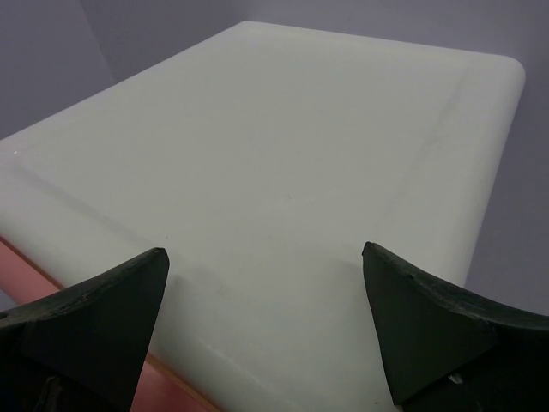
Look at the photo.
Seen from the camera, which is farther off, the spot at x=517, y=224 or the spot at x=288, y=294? The spot at x=517, y=224.
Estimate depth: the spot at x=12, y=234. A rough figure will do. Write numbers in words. Nineteen centimetres.
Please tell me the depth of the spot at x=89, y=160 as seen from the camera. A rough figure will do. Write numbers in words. Twenty-three centimetres.
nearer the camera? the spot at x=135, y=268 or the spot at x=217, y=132 The spot at x=135, y=268.
